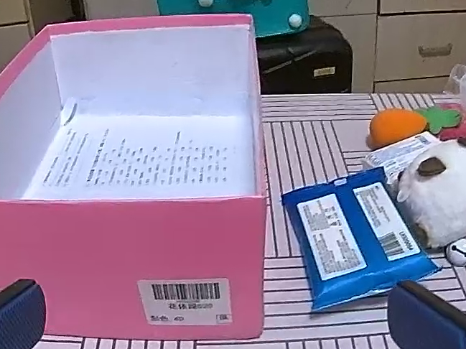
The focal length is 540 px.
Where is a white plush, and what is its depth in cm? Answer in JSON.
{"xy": [457, 191], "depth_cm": 33.8}
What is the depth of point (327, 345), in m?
0.305
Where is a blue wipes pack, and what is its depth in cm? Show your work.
Pixel: (356, 238)
Edge pixels: (300, 252), (406, 221)
Span in pixels = √((406 − 300)² + (252 − 221)²) = 110 px
Actual span ≈ 7.6 cm
Depth = focal length × actual span ÷ span in pixels = 540 × 7.6 ÷ 110 = 37.3 cm
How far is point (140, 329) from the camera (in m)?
0.307
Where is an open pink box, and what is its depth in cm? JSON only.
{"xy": [90, 234], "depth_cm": 26.5}
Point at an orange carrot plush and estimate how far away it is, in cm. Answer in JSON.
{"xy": [399, 124], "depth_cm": 46.0}
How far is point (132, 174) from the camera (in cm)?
46.9
